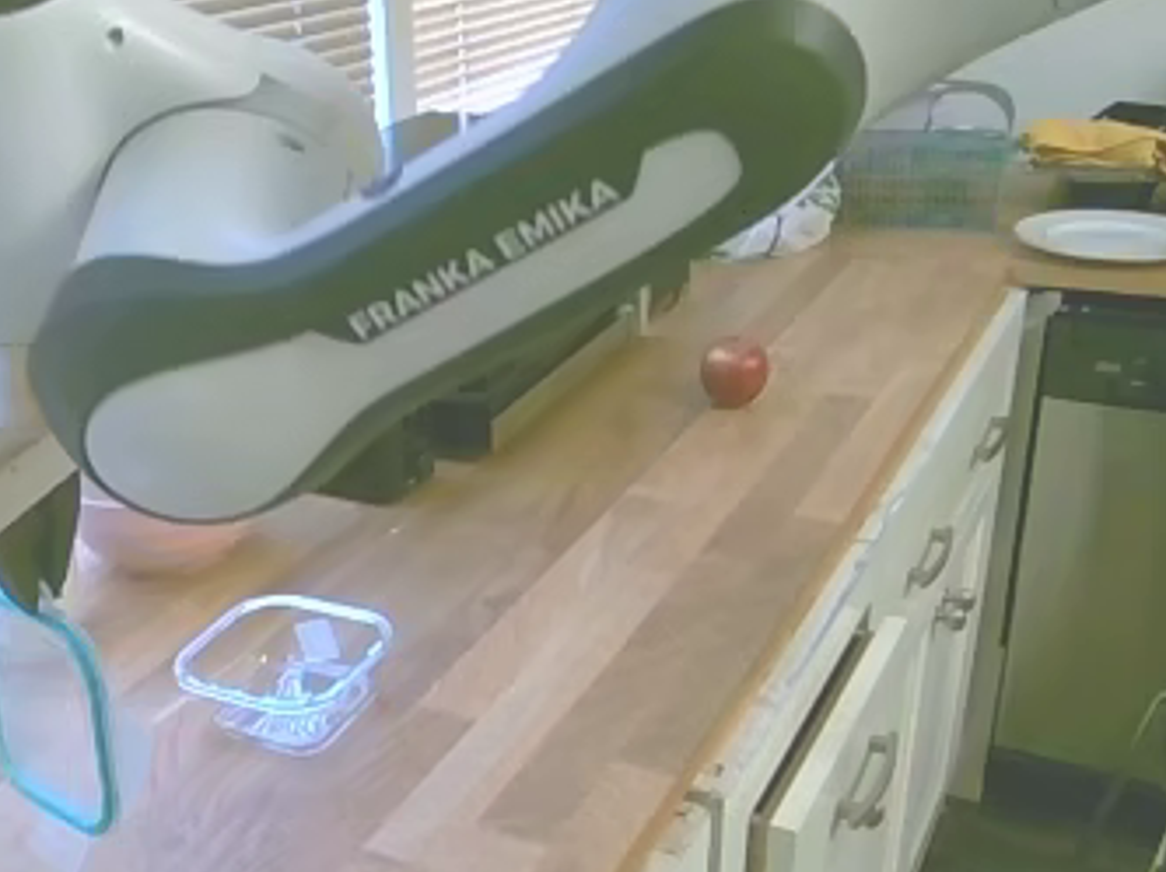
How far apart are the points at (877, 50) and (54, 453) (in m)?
0.379
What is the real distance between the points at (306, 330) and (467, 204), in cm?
5.8
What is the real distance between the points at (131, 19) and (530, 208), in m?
0.160
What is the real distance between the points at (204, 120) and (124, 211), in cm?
4.6
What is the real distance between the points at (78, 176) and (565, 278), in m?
0.181
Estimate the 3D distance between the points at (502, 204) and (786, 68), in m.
0.076
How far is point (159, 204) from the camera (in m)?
0.418
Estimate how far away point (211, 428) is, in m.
0.401
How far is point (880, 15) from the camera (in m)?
0.345
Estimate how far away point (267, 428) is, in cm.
40.5
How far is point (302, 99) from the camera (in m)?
0.460
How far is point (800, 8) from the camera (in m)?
0.337
